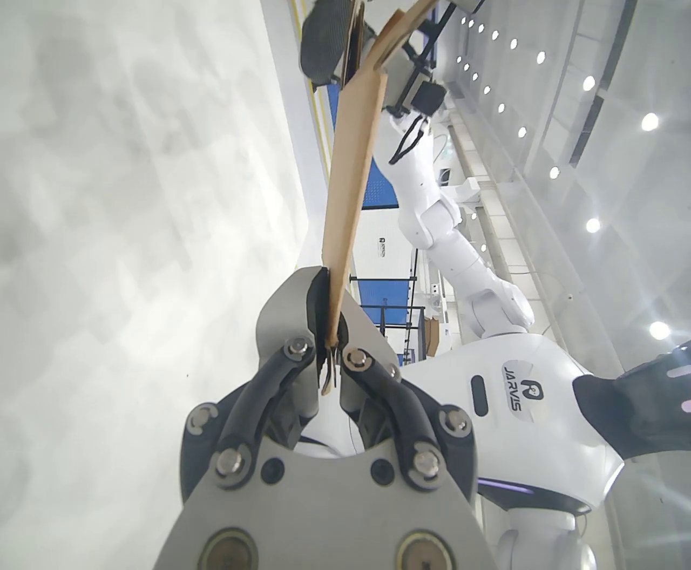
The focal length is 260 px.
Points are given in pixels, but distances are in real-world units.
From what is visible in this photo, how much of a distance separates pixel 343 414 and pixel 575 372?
17.45 inches

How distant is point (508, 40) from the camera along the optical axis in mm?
4294

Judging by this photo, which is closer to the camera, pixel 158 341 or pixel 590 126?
pixel 158 341

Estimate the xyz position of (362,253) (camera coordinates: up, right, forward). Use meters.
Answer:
(0.553, 0.494, 3.983)

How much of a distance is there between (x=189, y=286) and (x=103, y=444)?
0.577 ft

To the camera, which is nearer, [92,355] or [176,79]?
[92,355]

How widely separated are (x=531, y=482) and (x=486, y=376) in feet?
0.528

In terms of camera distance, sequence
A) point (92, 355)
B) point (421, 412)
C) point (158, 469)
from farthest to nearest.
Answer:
point (158, 469) → point (92, 355) → point (421, 412)

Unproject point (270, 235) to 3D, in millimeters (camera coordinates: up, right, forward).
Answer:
(113, -125, 538)

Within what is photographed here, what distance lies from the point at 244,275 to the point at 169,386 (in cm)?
20.9

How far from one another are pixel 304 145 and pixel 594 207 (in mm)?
3869

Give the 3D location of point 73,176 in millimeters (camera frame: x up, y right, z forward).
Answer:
(87, -197, 184)

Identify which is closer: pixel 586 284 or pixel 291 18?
pixel 291 18

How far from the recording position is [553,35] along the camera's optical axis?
330.1 cm

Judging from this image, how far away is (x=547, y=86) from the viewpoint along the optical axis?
3627 mm

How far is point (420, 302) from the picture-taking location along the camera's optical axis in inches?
173.17

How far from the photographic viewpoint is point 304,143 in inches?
96.03

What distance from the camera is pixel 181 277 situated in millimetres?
301

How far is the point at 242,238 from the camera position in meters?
0.434

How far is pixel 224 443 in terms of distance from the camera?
6.1 cm

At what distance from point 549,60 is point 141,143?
5.795m

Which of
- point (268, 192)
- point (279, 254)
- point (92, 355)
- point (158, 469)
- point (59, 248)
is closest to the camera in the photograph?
point (59, 248)

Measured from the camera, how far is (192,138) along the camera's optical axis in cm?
30.8
